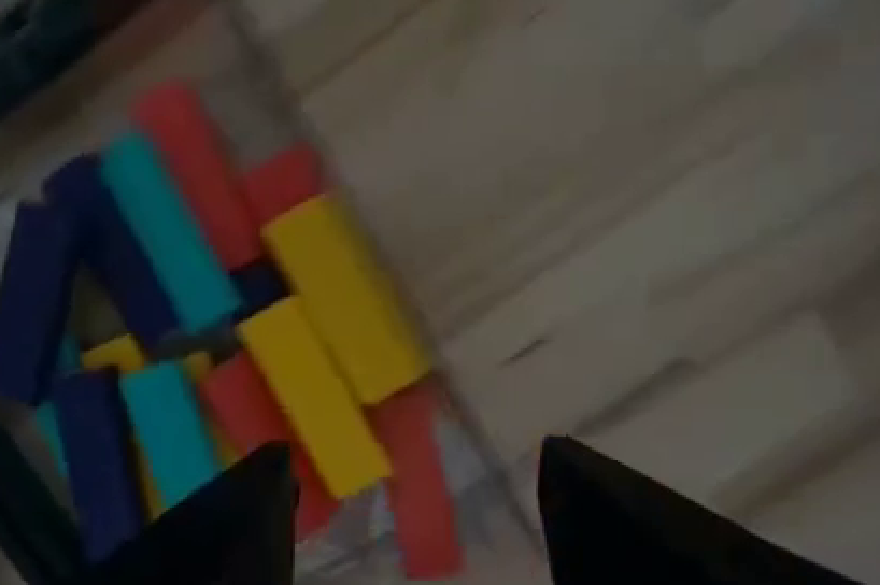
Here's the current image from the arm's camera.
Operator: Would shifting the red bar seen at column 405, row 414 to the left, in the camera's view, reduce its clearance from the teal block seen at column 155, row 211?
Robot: Yes
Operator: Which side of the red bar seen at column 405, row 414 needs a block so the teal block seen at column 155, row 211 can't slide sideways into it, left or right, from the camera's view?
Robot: Left
